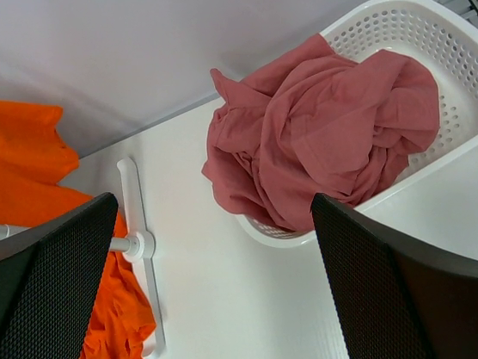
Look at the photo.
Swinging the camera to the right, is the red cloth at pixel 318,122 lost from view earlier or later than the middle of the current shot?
Later
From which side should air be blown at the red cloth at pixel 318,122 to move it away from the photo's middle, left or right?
Left
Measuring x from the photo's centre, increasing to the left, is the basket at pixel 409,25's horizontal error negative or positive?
Negative
